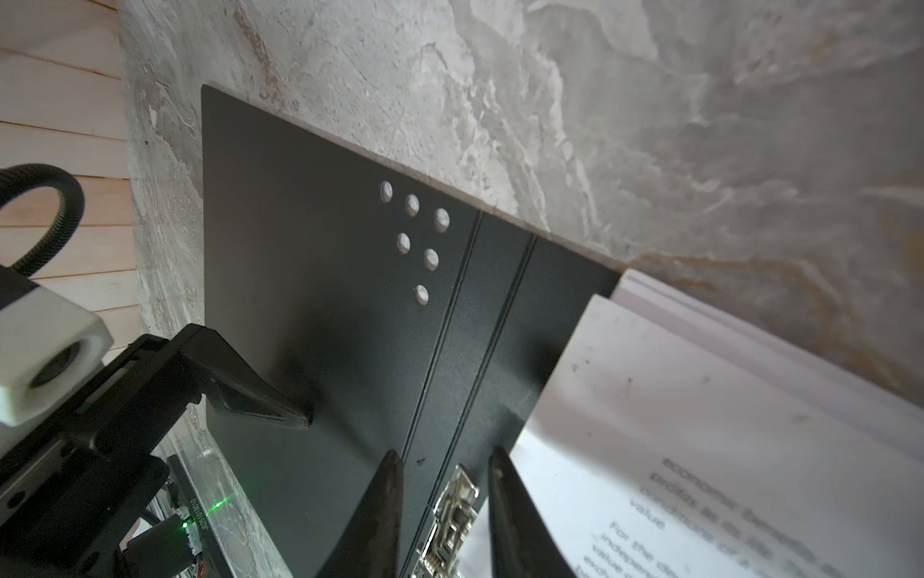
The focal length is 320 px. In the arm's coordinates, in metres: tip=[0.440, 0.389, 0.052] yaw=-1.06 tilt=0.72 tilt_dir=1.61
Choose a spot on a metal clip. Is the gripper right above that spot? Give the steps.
Metal clip: at (454, 510)
Spot straight below the gripper: (489, 418)
Error right in the image ≈ -0.013 m
Error up in the image ≈ -0.042 m
Image right, in the arm's axes = (cos(yaw), sin(yaw)) = (cos(-1.06), sin(-1.06)) = (0.489, -0.872)
Image up, in the arm's axes = (-sin(yaw), cos(yaw)) = (0.872, 0.489)
Move = error right × image right + error up × image up = -0.013 × (0.489, -0.872) + (-0.042) × (0.872, 0.489) = (-0.043, -0.009) m
New position = tip + move = (0.440, 0.389) + (-0.043, -0.009) = (0.397, 0.380) m
Distance to move = √((-0.043)² + (-0.009)²) = 0.044 m
Lined up (within 0.02 m)? 0.044 ≥ 0.02, so no
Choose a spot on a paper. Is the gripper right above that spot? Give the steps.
Paper: at (685, 470)
Spot straight below the gripper: (489, 418)
Error right in the image ≈ 0.058 m
Error up in the image ≈ 0.007 m (as if seen from straight overhead; perspective puts the point's pixel below the landing spot)
Image right, in the arm's axes = (cos(yaw), sin(yaw)) = (cos(-1.06), sin(-1.06)) = (0.489, -0.872)
Image up, in the arm's axes = (-sin(yaw), cos(yaw)) = (0.872, 0.489)
Move = error right × image right + error up × image up = 0.058 × (0.489, -0.872) + 0.007 × (0.872, 0.489) = (0.034, -0.047) m
New position = tip + move = (0.440, 0.389) + (0.034, -0.047) = (0.474, 0.342) m
Distance to move = √(0.034² + (-0.047)²) = 0.058 m
Lined up (within 0.02 m)? 0.058 ≥ 0.02, so no
